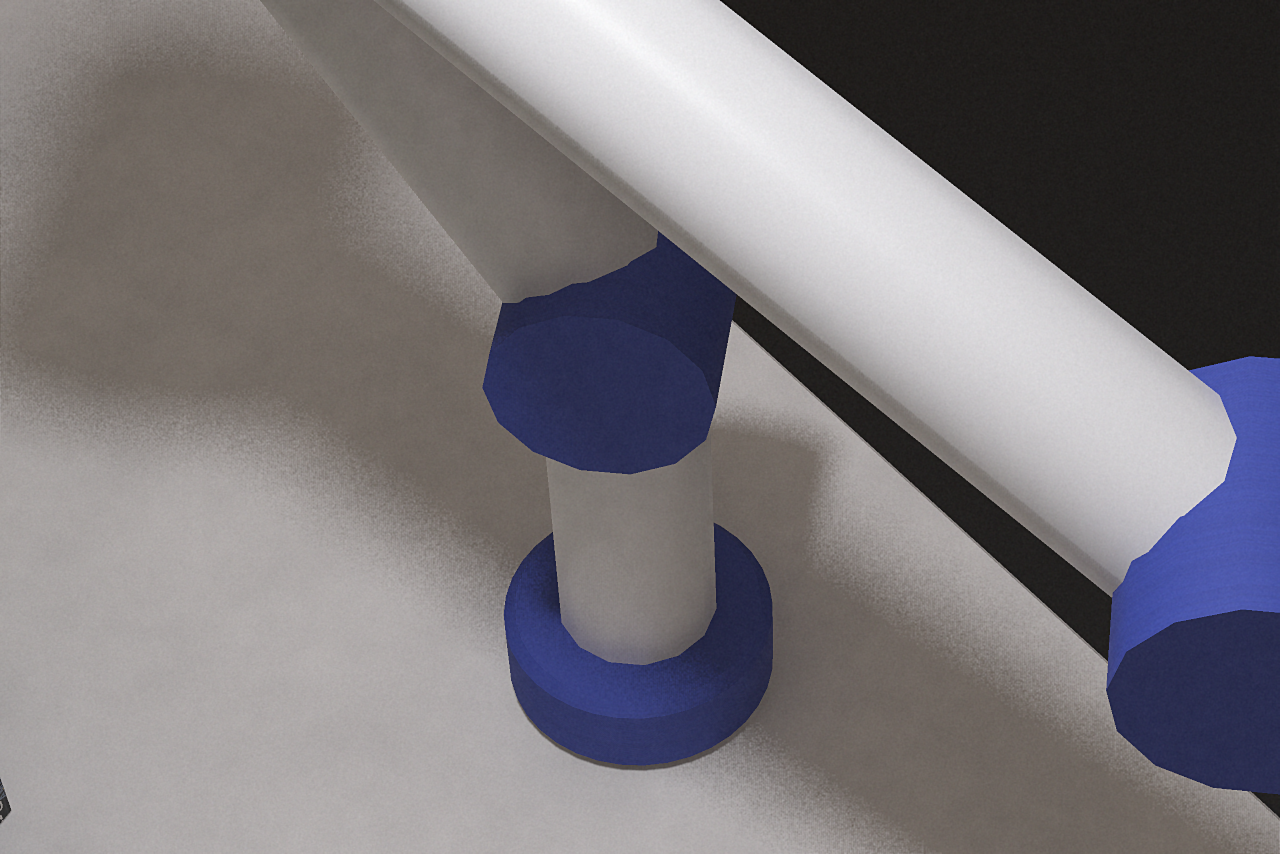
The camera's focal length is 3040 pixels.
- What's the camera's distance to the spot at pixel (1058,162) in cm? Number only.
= 208.0
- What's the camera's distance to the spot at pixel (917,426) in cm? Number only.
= 72.1
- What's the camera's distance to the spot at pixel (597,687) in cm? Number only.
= 101.4
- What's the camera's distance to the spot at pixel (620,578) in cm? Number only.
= 98.6
